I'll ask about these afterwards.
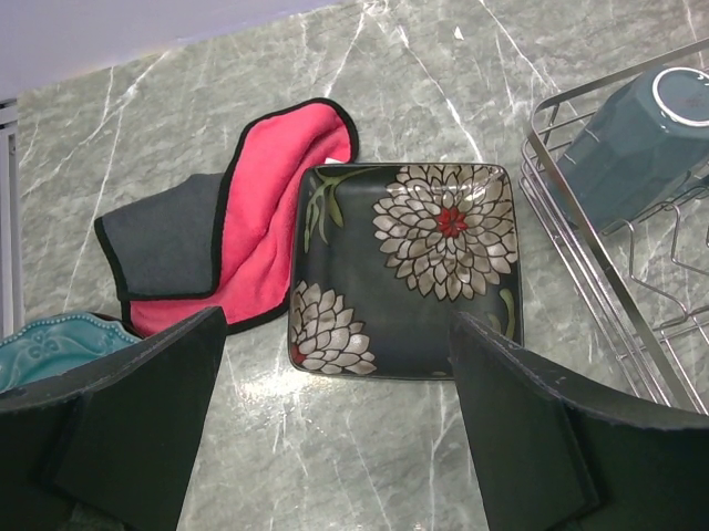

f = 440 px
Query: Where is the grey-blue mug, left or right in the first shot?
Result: Right
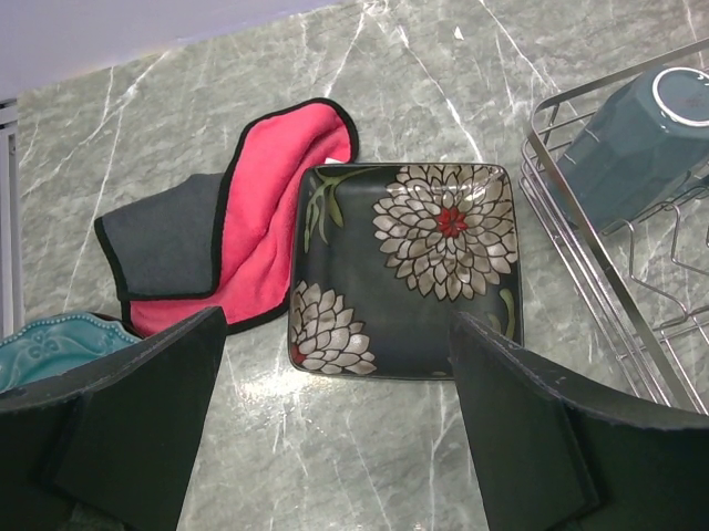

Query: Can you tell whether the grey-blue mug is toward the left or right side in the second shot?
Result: Right
